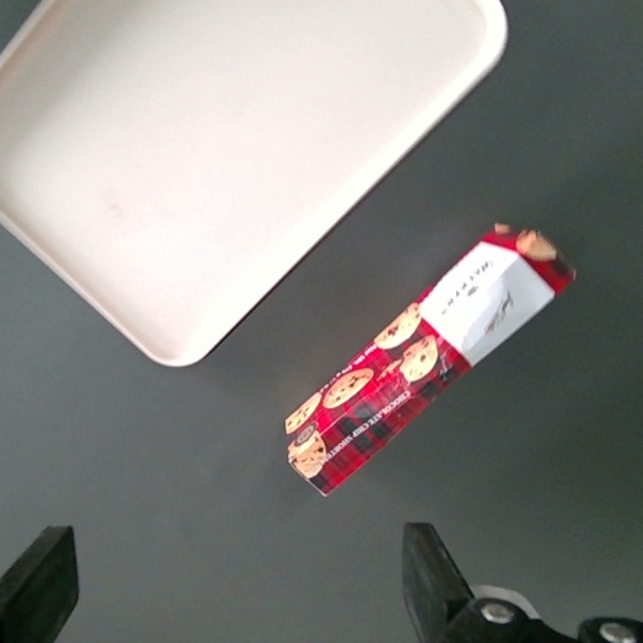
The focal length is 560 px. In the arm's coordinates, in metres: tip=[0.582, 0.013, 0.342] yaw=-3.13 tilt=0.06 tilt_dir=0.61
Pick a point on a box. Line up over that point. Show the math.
Box: at (511, 274)
Going straight down, the gripper lands at: (279, 331)
Error right in the image ≈ 0.162 m
Error up in the image ≈ 0.054 m
Image right, in the arm's axes = (cos(yaw), sin(yaw)) = (cos(-3.13), sin(-3.13)) = (-1.000, -0.012)
Image up, in the arm's axes = (-sin(yaw), cos(yaw)) = (0.012, -1.000)
Move = error right * image right + error up * image up = 0.162 * (-1.000, -0.012) + 0.054 * (0.012, -1.000) = (-0.161, -0.056) m
Goal = tip + move = (0.582, 0.013) + (-0.161, -0.056) = (0.421, -0.043) m
Length of the move = sqrt((-0.161)^2 + (-0.056)^2) = 0.170 m
Lined up already (within 0.02 m)? 0.170 >= 0.02, so no
